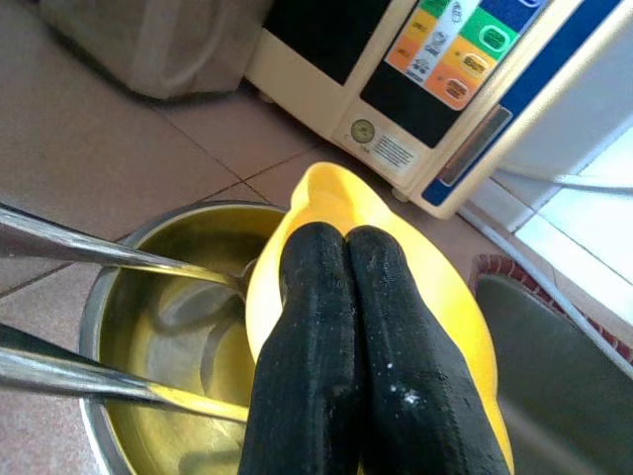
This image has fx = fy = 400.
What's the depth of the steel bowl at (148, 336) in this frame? 154 millimeters
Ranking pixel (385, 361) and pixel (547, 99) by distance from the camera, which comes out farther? pixel (547, 99)
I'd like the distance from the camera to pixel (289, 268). 85 millimeters
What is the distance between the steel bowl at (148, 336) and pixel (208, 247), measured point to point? 48 millimeters
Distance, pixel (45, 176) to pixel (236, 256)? 98 millimeters
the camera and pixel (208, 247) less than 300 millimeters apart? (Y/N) Y
